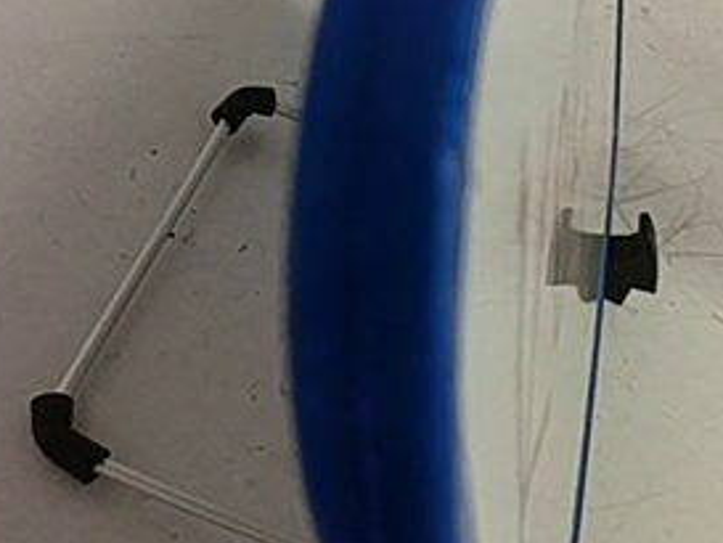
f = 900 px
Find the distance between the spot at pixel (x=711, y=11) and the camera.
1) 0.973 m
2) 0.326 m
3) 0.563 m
3)
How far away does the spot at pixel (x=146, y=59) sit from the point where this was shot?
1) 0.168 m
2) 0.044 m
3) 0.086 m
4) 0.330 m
4)
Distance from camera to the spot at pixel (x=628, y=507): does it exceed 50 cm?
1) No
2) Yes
1)
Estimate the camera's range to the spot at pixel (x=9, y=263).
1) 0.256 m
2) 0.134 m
1)
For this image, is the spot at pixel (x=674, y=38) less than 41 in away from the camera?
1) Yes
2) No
1)
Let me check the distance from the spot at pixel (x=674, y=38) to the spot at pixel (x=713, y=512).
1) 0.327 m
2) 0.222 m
1)
